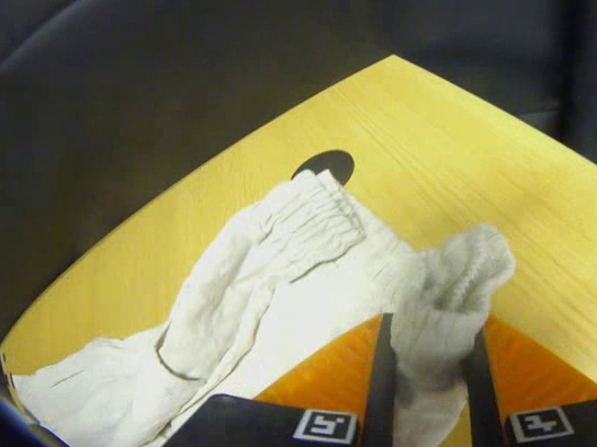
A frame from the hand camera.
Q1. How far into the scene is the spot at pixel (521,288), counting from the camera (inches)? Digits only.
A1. 6.3

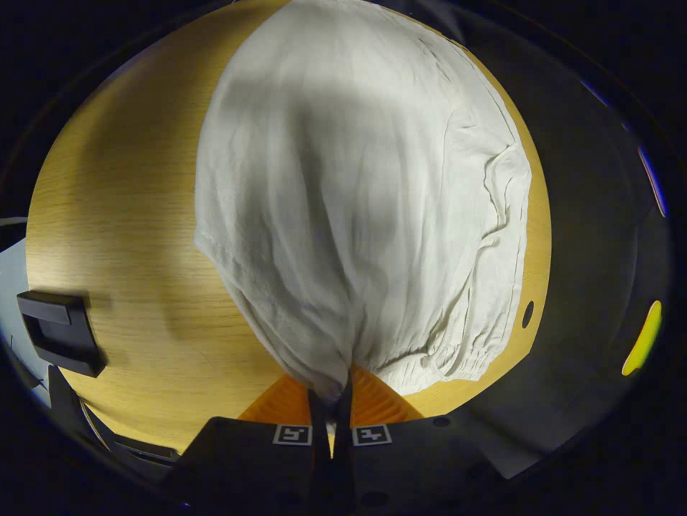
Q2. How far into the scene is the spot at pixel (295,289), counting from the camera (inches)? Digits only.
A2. 3.8

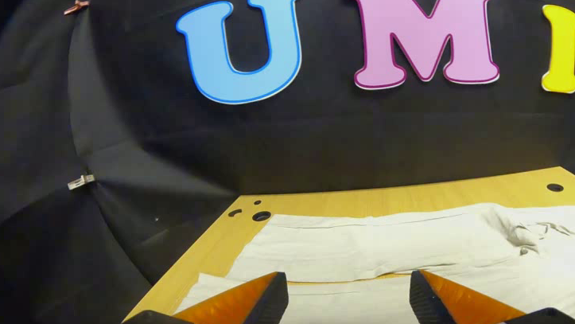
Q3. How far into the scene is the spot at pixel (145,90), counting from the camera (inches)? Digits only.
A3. 26.7

